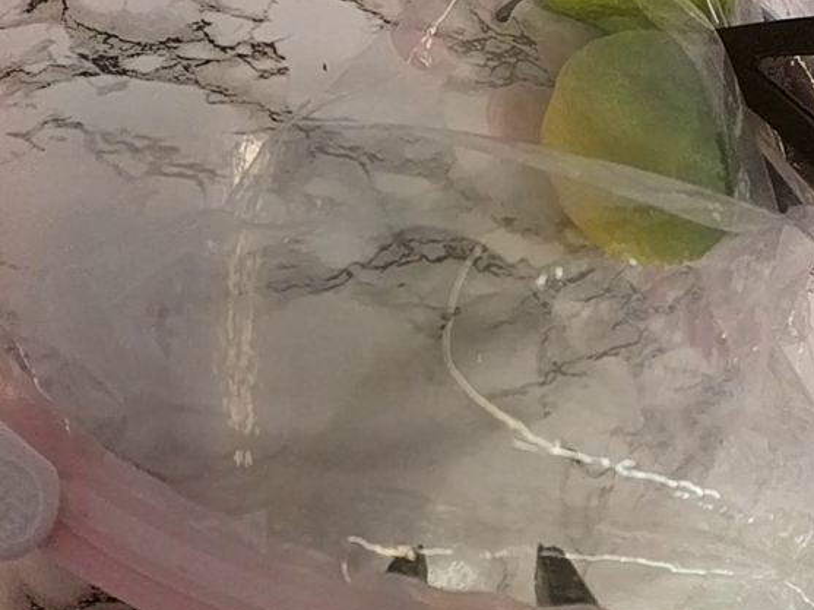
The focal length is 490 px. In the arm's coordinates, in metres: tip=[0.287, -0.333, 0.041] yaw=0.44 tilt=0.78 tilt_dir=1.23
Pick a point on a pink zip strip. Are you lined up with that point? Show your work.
Pink zip strip: at (219, 572)
Where the gripper would land, going straight down: (410, 527)
Error right in the picture ≈ -0.050 m
Error up in the picture ≈ -0.003 m
Picture right, in the arm's axes = (cos(yaw), sin(yaw)) = (cos(0.44), sin(0.44)) = (0.905, 0.426)
Picture up, in the arm's axes = (-sin(yaw), cos(yaw)) = (-0.426, 0.905)
Move = error right × picture right + error up × picture up = -0.050 × (0.905, 0.426) + (-0.003) × (-0.426, 0.905) = (-0.044, -0.024) m
New position = tip + move = (0.287, -0.333) + (-0.044, -0.024) = (0.243, -0.357) m
Length of the move = √((-0.044)² + (-0.024)²) = 0.050 m
Lined up (within 0.02 m)? 0.050 ≥ 0.02, so no
